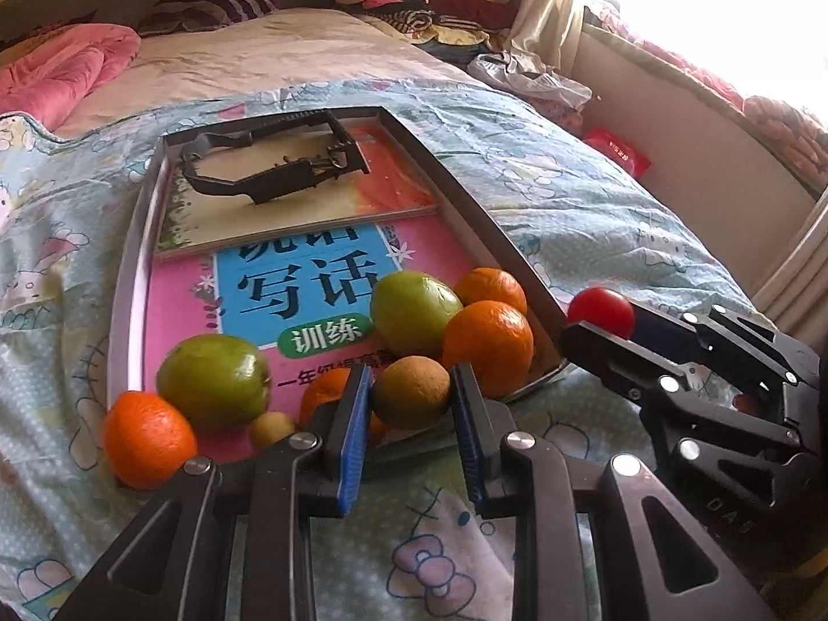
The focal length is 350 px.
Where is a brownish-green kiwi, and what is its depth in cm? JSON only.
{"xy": [411, 390], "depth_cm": 10.8}
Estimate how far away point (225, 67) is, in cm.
51.9
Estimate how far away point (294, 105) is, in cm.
36.9
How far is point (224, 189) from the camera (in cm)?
21.2
